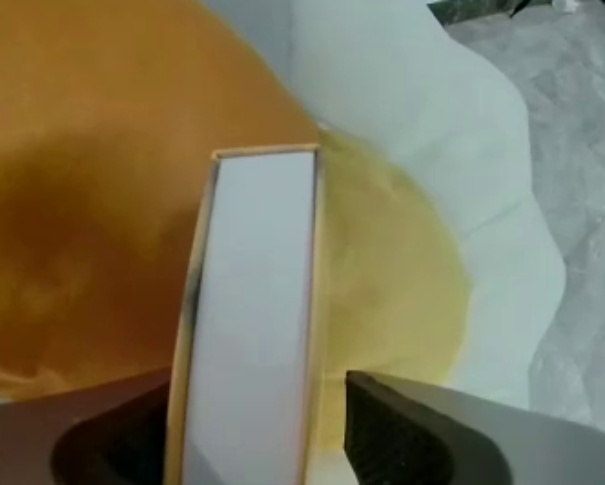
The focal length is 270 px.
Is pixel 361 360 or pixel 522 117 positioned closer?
pixel 361 360

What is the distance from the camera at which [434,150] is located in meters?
0.300

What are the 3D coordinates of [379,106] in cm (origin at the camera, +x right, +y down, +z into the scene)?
(9.3, -15.9, 30.3)

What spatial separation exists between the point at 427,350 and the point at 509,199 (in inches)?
8.12

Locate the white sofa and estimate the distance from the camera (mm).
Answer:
[420, 73], 294 mm

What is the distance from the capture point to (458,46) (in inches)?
11.58

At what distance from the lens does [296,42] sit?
29.9 centimetres

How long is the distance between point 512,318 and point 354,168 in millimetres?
259

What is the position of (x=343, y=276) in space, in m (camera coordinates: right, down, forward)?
(0.042, 0.034, 0.278)

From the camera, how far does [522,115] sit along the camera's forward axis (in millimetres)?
300

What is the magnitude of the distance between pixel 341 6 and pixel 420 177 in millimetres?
237

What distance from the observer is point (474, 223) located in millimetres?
298

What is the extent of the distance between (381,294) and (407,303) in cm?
3.0

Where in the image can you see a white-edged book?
(235,400)

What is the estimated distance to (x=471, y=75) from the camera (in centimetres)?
29.4

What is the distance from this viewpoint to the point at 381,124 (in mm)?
306

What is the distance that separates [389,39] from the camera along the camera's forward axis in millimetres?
290

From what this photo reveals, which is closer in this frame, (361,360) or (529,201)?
(361,360)
